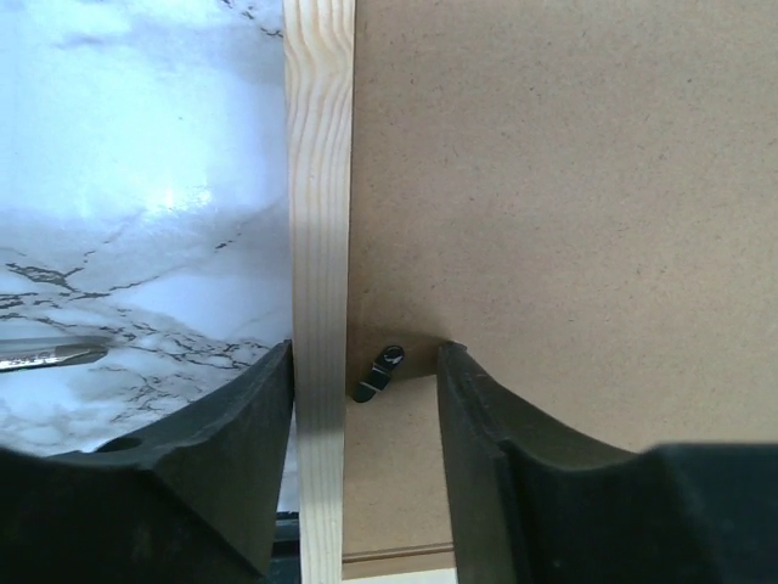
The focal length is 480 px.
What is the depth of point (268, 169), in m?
0.125
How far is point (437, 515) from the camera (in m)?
0.184
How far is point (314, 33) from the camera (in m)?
0.103
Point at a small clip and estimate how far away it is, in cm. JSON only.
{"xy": [393, 355], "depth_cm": 14.9}
